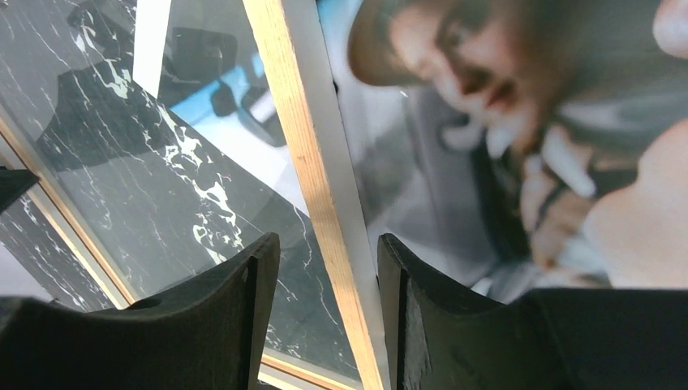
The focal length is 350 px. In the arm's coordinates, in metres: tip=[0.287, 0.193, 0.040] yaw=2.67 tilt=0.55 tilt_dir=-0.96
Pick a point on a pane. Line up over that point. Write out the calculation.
Pane: at (170, 166)
Where the gripper would land: (330, 234)
Offset right in the image ~ -0.129 m
Offset up in the image ~ -0.013 m, ignoring height (the point only appears above the landing spot because of the viewpoint)
Image right, in the arm's axes = (cos(yaw), sin(yaw)) = (cos(2.67), sin(2.67)) = (-0.891, 0.454)
Image up, in the arm's axes = (-sin(yaw), cos(yaw)) = (-0.454, -0.891)
Move = offset right * image right + offset up * image up = -0.129 * (-0.891, 0.454) + (-0.013) * (-0.454, -0.891) = (0.121, -0.047) m
New position = tip + move = (0.287, 0.193) + (0.121, -0.047) = (0.408, 0.146) m
Length of the move = sqrt(0.121**2 + (-0.047)**2) = 0.130 m
Already lined up (within 0.02 m)? 0.130 >= 0.02, so no
